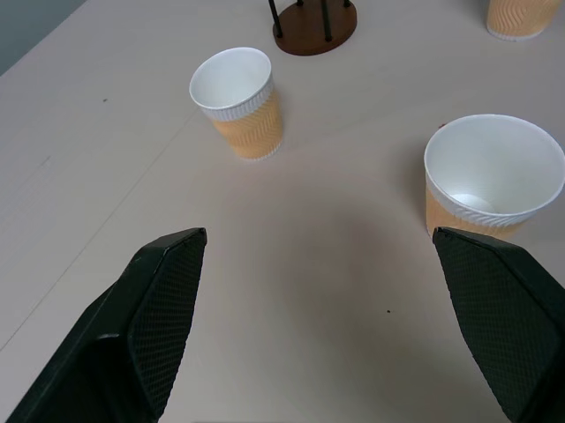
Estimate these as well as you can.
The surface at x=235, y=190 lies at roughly 34 centimetres from the camera.
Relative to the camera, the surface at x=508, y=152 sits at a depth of 22 centimetres.
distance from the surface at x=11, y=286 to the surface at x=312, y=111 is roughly 36 centimetres
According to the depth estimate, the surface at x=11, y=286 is 36 centimetres from the camera.
